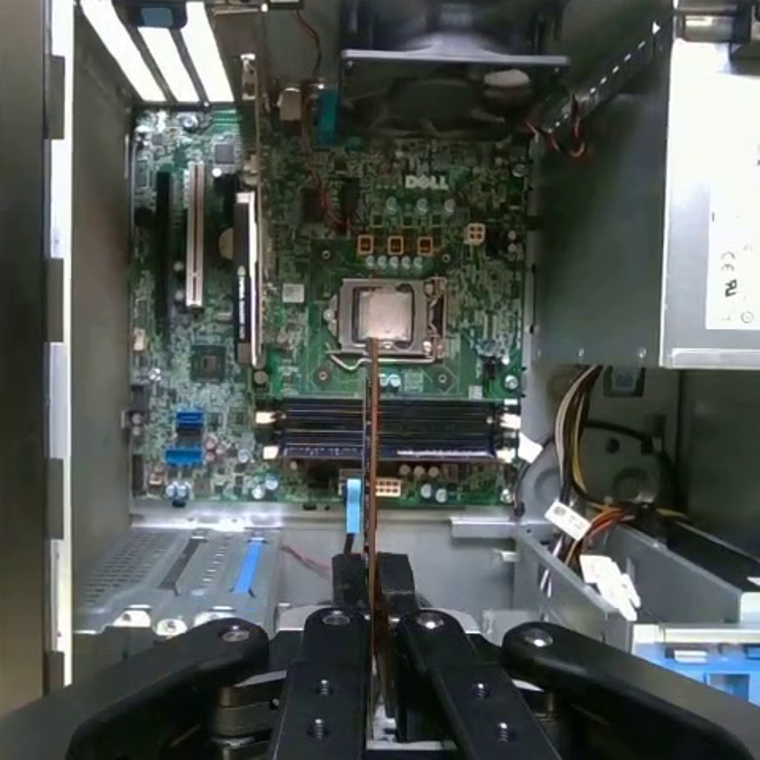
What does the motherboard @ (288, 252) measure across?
I'd put it at 24.3 centimetres.
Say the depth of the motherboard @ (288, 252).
It's 39.0 centimetres away.
